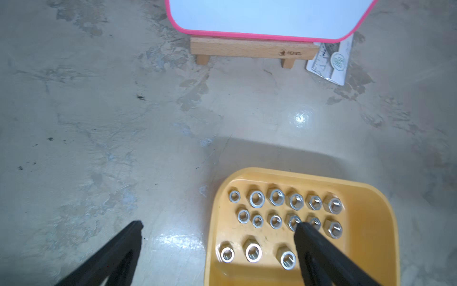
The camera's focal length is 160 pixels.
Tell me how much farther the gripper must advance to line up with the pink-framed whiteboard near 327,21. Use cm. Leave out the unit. 19.5
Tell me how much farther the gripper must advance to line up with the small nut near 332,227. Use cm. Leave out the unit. 11.0
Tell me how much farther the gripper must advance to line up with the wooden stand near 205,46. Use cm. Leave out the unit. 18.2
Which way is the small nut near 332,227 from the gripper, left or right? right
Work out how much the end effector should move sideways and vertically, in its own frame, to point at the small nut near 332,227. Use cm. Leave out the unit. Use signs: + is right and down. +18.1, +15.0
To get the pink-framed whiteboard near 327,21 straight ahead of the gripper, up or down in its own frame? up
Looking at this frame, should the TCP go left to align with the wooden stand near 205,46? yes
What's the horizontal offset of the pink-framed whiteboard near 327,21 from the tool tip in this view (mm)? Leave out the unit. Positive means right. +142
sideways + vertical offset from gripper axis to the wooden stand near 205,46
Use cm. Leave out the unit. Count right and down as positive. -2.2, -9.5
